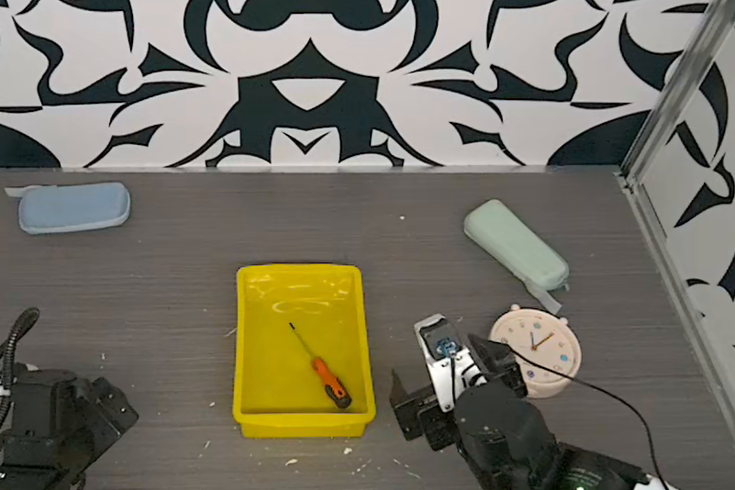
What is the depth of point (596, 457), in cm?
59.5
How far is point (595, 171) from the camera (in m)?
1.26
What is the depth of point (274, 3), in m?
1.04
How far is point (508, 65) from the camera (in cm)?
112.8
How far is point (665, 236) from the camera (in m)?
1.21
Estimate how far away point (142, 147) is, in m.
1.25
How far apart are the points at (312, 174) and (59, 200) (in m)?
0.45
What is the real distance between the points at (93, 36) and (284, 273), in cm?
47.2
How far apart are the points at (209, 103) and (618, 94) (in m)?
0.68
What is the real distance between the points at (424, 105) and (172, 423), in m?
0.66
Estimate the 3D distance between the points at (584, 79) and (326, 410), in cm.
69.1
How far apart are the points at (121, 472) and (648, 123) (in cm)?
102.3
